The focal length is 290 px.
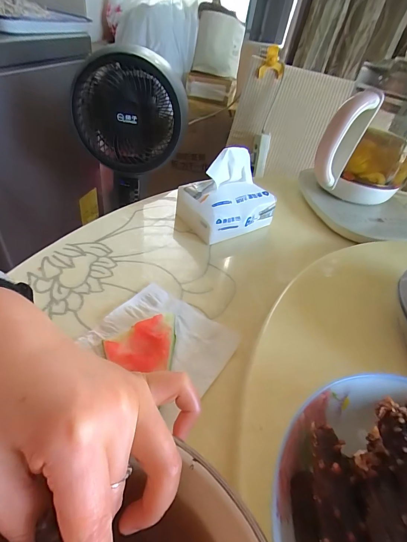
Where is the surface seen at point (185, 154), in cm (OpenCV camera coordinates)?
(-6.5, -41.2, 103.0)

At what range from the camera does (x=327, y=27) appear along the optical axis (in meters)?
1.01

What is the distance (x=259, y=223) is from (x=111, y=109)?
1.661 ft

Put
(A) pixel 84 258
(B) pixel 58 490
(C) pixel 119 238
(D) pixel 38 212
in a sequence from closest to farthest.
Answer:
1. (B) pixel 58 490
2. (A) pixel 84 258
3. (C) pixel 119 238
4. (D) pixel 38 212

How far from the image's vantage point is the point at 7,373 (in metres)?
0.14

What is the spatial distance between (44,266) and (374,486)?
1.179 feet

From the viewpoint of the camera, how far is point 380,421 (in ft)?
0.52

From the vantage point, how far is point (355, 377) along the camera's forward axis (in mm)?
211

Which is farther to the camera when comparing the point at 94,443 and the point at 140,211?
the point at 140,211

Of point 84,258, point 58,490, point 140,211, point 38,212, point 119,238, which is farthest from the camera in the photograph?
point 38,212

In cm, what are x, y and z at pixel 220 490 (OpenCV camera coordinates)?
(0.9, 11.3, 15.1)

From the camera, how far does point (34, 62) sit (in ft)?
2.31

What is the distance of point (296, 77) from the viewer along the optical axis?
82.0 cm

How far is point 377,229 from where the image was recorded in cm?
48.6

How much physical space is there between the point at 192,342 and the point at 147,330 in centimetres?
4.9

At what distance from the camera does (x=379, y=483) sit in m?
0.15

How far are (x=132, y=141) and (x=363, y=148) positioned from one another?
0.60 meters

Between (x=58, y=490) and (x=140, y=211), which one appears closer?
(x=58, y=490)

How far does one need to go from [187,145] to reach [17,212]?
2.661ft

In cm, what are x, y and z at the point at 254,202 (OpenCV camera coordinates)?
(7.6, -10.3, 43.8)

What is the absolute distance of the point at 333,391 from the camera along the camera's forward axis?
8.08 inches

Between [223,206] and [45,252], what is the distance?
0.785 feet

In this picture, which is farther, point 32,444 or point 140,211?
point 140,211
